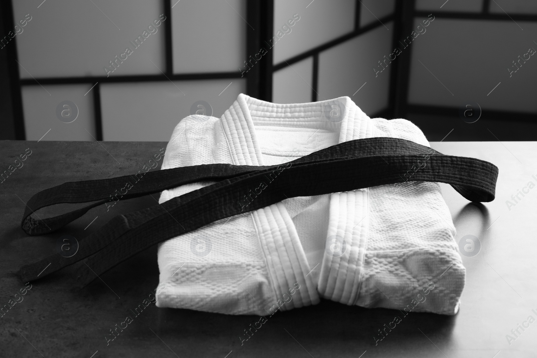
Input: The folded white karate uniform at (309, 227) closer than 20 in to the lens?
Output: nope
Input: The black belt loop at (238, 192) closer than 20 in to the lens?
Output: nope
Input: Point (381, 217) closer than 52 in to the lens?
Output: yep
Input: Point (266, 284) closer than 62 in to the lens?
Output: yep
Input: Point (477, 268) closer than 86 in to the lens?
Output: yep
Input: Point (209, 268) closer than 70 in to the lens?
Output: yep
